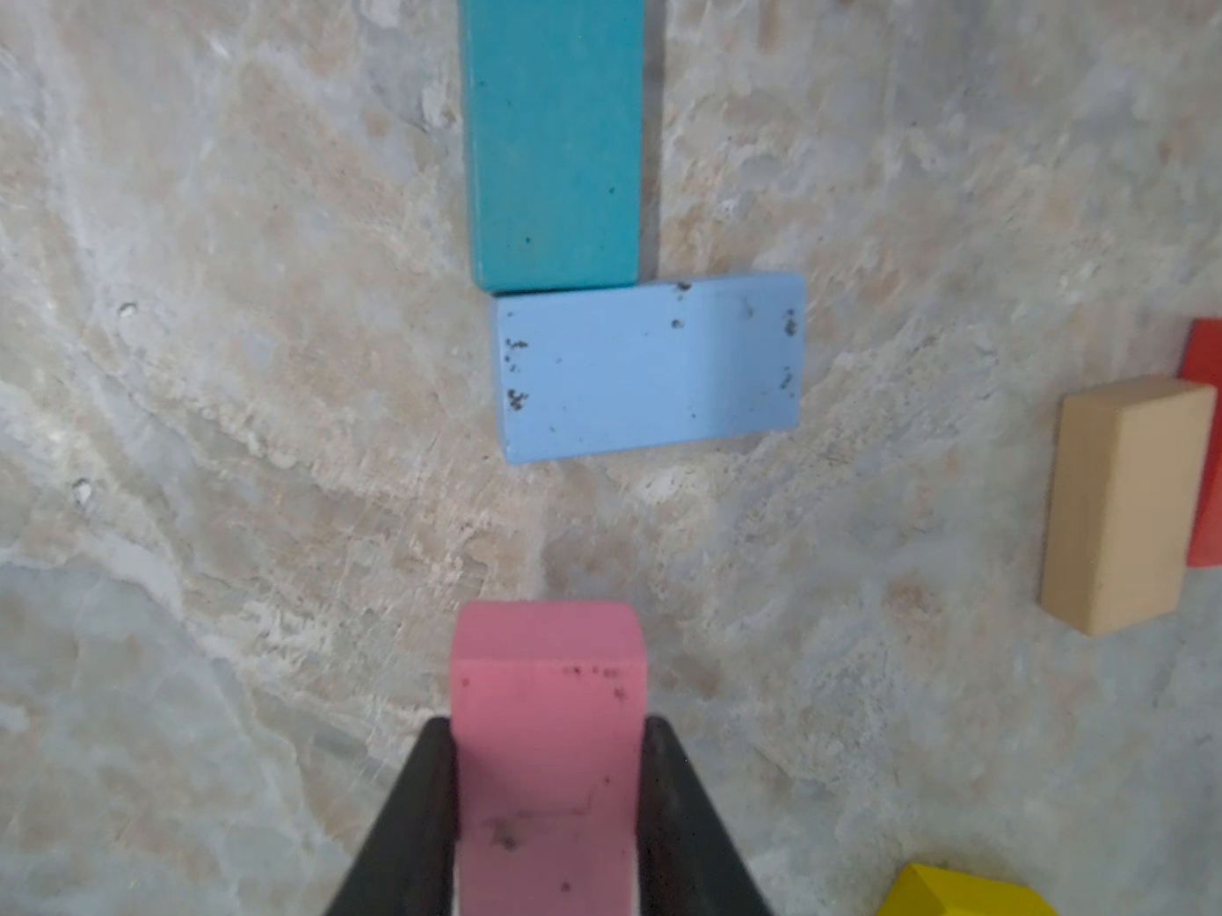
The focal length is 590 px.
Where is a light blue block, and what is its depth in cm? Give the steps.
Pixel: (646, 365)
Opposite edges: (498, 381), (801, 352)
Apparent size = sqrt((801 - 498)^2 + (381 - 352)^2) = 304 px
Actual size: about 6.0 cm
Distance from the camera = focal length * actual size / apparent size = 590 * 6.0 / 304 = 11.6 cm
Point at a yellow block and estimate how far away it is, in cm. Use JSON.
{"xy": [939, 907], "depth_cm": 17.4}
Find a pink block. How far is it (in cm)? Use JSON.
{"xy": [547, 662], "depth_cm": 8.5}
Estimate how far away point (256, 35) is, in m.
0.098
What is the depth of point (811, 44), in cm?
11.7
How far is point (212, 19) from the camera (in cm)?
9.6
